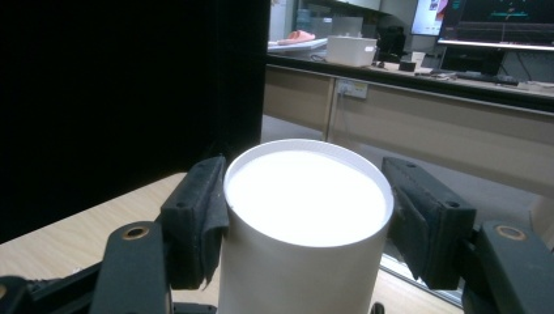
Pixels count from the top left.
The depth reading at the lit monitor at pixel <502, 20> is 1482 mm.
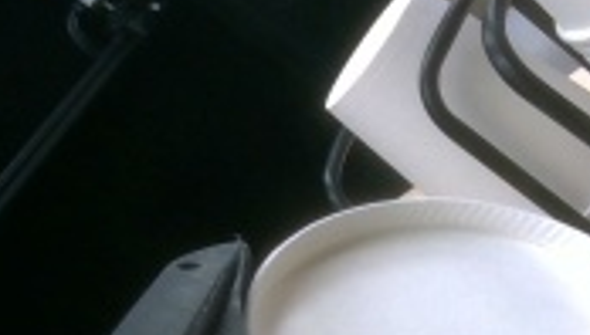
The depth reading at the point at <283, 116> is 1311 mm.
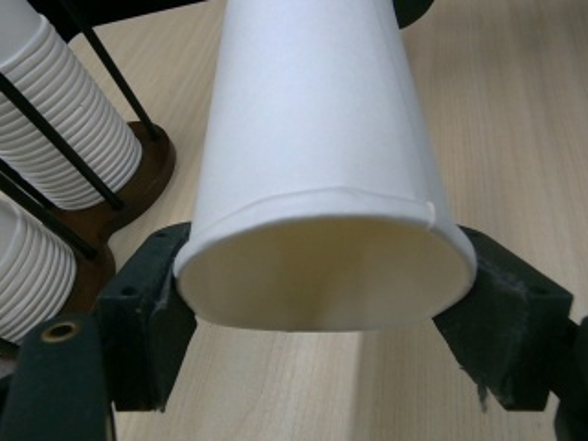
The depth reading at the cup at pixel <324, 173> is 55 mm.
